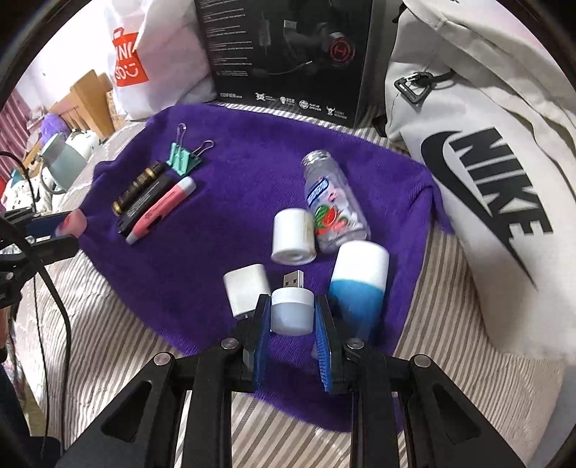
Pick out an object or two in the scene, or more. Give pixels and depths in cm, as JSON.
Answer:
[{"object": "purple fleece cloth", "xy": [230, 173], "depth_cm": 20.5}]

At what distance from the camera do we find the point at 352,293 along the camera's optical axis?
0.395 ft

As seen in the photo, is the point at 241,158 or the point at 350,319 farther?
the point at 241,158

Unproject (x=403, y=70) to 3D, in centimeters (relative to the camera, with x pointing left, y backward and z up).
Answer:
(-10.7, -14.4, 17.0)

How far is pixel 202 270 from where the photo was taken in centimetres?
16.6

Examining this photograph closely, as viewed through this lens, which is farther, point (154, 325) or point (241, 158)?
point (241, 158)

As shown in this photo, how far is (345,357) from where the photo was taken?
0.075 meters

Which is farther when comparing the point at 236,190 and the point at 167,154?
the point at 167,154

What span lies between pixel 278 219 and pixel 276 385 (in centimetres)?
11.3

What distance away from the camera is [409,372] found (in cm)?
6.3

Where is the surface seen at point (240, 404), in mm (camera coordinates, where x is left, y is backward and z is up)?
(38, -127, -115)

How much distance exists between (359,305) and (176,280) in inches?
5.54

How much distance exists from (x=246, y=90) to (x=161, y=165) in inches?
5.99

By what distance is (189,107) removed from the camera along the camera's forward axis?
0.220 meters

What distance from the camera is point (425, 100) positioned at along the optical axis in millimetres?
135

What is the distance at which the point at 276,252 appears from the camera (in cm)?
14.6

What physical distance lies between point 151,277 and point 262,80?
25.7 cm

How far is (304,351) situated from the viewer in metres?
0.139
